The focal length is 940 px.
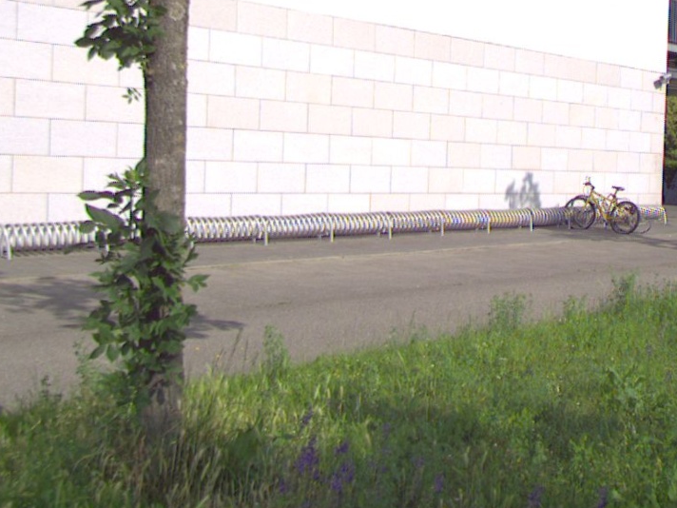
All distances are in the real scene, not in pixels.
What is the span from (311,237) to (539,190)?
6061mm

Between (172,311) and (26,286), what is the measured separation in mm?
2024

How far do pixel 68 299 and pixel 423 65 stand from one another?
366 inches

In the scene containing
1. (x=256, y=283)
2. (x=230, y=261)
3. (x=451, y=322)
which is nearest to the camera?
(x=451, y=322)

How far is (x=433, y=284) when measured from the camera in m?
10.1

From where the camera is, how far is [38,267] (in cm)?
1066

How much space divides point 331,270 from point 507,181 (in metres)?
7.96

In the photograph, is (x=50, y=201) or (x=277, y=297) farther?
(x=50, y=201)

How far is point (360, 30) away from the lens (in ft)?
50.6

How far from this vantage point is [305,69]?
1480cm

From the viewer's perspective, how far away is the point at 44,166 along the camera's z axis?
1231 cm

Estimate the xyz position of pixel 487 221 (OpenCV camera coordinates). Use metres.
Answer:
(2.78, -0.59, 17.37)

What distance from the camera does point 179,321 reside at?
307 inches

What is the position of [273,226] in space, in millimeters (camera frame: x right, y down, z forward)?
(-932, -396, 14208)

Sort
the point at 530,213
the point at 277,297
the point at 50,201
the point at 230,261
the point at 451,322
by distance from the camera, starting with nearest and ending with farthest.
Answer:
1. the point at 451,322
2. the point at 277,297
3. the point at 230,261
4. the point at 50,201
5. the point at 530,213

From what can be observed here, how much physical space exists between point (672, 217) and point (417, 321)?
15.9 m

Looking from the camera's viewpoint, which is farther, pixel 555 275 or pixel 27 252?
pixel 27 252

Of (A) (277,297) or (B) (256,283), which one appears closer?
(A) (277,297)

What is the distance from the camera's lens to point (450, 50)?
16824 millimetres

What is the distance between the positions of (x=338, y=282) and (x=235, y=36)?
5.25 metres

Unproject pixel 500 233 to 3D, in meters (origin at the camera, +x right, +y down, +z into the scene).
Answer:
(2.82, -0.33, 16.07)

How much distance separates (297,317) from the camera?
8.04m

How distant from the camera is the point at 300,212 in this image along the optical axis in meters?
14.5
